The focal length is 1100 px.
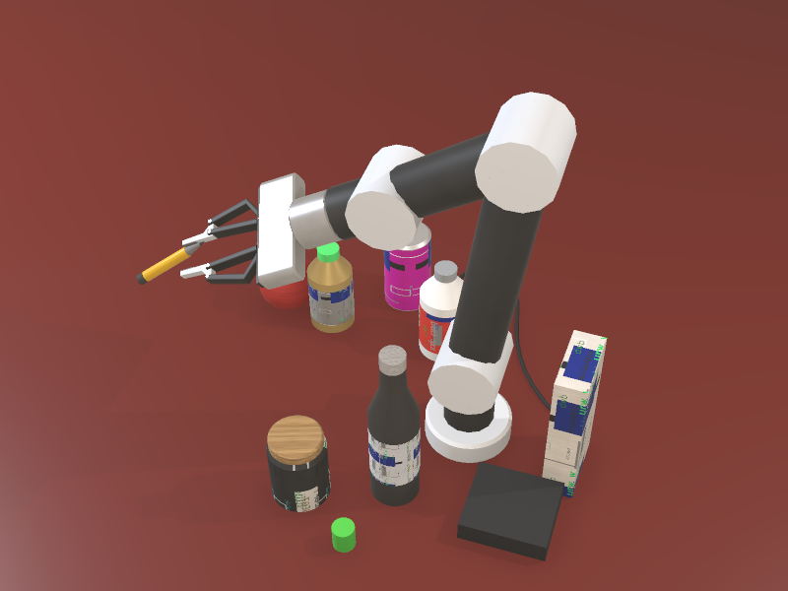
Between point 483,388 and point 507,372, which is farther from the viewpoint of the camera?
point 507,372

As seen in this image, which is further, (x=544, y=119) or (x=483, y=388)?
(x=483, y=388)

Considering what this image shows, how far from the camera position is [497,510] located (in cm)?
127.6

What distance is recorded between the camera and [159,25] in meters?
2.172

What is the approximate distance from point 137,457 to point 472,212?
2.160 ft

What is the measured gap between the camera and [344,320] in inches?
60.03

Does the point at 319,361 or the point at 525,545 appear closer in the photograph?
the point at 525,545

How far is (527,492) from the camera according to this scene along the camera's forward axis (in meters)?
1.294

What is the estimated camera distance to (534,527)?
4.128 ft

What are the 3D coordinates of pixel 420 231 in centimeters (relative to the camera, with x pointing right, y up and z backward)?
(3.6, 8.7, -150.2)

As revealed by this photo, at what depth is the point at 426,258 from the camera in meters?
1.508

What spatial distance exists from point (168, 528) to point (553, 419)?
1.544 ft

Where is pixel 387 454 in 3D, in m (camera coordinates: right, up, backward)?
(-0.007, -0.182, -1.251)

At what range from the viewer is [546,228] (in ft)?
5.564

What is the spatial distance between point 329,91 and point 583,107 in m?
0.457

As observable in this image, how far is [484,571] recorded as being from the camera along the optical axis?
1.249 metres

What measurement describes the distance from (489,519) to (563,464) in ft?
0.360
